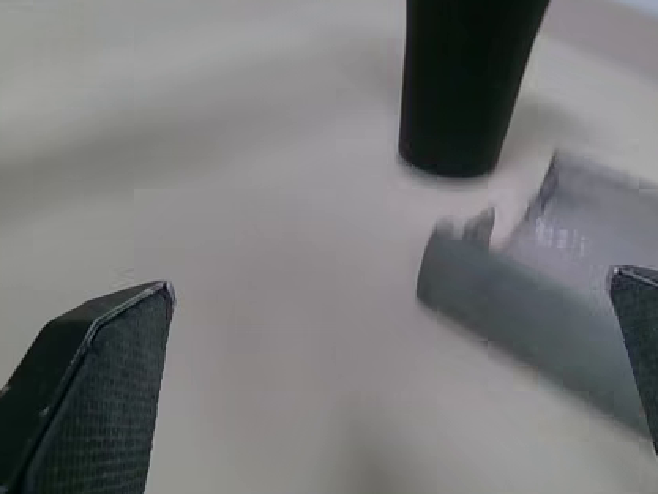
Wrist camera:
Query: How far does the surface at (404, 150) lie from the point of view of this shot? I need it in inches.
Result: Its depth is about 14.0 inches.
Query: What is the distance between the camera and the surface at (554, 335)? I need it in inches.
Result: Somewhere near 8.6 inches.
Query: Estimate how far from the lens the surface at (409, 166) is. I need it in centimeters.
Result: Around 35.7 centimeters.
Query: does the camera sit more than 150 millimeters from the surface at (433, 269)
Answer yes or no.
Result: Yes.
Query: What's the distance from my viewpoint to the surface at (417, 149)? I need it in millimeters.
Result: Depth: 345 millimeters.
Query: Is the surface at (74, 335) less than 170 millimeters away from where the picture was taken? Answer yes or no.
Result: Yes.
